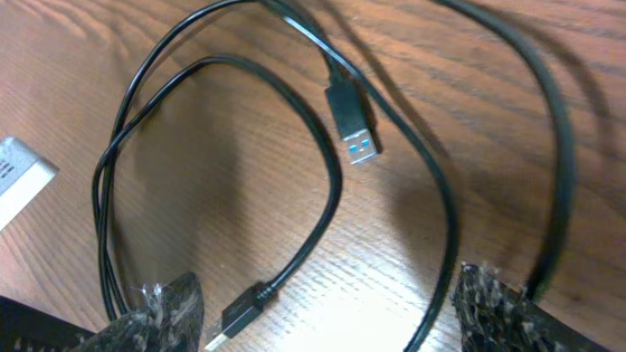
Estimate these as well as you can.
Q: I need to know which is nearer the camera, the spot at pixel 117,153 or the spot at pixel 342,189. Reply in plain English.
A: Of the spot at pixel 117,153 and the spot at pixel 342,189, nearest the camera position is the spot at pixel 342,189.
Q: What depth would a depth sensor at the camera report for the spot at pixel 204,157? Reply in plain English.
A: As far as I can tell, the spot at pixel 204,157 is 212 mm from the camera.
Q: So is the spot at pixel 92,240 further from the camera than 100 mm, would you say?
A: Yes.
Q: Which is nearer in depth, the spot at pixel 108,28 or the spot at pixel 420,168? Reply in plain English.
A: From the camera's viewpoint, the closer of the spot at pixel 108,28 and the spot at pixel 420,168 is the spot at pixel 420,168.
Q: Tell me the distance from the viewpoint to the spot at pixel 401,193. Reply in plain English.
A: The spot at pixel 401,193 has a depth from the camera of 156 mm.
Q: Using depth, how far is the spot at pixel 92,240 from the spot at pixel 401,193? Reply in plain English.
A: The distance separating the spot at pixel 92,240 and the spot at pixel 401,193 is roughly 211 mm.
